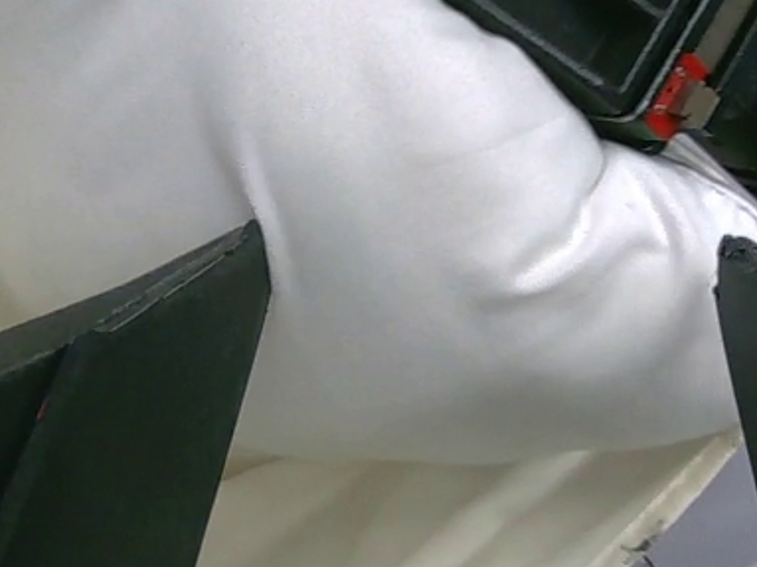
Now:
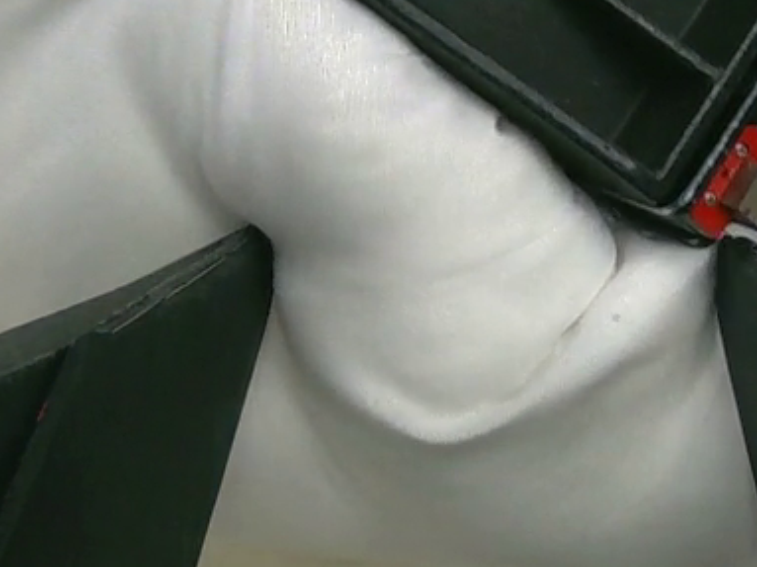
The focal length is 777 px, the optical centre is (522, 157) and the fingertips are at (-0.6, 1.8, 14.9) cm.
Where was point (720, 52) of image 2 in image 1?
out of view
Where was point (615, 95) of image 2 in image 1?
[585, 33]
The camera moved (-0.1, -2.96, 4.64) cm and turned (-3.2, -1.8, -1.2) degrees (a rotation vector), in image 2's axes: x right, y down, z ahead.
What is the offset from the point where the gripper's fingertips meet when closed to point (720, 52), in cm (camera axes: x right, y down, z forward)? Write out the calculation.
Match in image 1: out of view, so can't triangulate
Depth ≈ 13.0 cm
Right of the camera = (x − centre x) × depth ÷ focal length = (720 − 522) × 13.0 ÷ 777 = 3.3 cm
Down from the camera = (y − centre y) × depth ÷ focal length = (52 − 157) × 13.0 ÷ 777 = -1.8 cm
Offset = (right, down, depth) − fingertips = (3.3, -1.8, 13.0) − (-0.6, 1.8, 14.9) = (3.9, -3.6, -1.9) cm
Is that point where the fingertips would close? no
